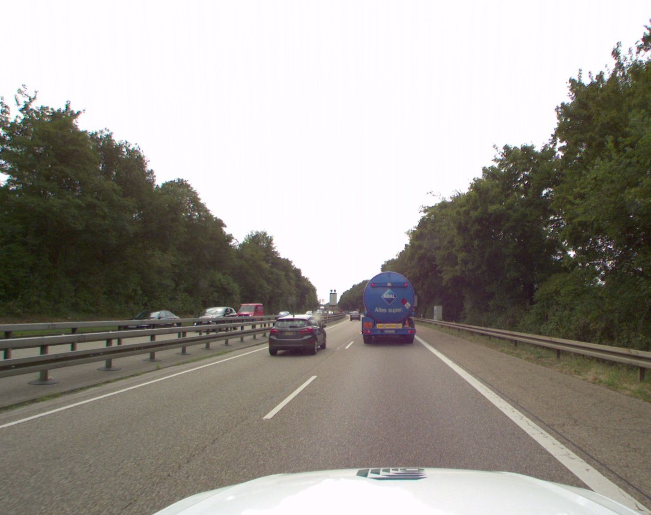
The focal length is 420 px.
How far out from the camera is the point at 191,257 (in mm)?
56504

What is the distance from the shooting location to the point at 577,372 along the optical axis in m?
8.73

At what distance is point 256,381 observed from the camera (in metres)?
9.31

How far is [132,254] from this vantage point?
150 ft

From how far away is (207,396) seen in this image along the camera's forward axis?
769 centimetres

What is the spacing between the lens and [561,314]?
1751cm

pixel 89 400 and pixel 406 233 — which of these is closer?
pixel 89 400

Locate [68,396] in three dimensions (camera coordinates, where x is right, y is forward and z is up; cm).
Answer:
(-478, 841, -264)

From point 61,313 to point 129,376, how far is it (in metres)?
27.8

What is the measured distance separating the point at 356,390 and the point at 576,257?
1438 cm

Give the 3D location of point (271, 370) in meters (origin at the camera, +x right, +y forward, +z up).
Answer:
(-1.37, 11.18, -3.01)

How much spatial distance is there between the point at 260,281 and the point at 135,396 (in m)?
72.2

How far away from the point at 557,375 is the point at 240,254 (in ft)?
244

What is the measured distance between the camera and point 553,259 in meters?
25.7

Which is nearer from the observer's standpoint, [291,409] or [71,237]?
[291,409]

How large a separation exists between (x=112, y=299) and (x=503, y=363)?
3891cm

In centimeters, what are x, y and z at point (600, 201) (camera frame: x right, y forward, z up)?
(824, 1163, 168)

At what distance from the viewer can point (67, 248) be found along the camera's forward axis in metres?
35.3

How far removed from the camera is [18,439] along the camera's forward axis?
18.0 feet

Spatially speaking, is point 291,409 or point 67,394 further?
point 67,394

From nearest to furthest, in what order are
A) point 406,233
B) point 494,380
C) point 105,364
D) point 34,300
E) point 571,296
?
point 494,380
point 105,364
point 571,296
point 34,300
point 406,233

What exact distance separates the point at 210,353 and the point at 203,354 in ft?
2.25

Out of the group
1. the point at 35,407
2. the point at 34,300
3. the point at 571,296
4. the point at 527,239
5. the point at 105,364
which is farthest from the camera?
the point at 34,300
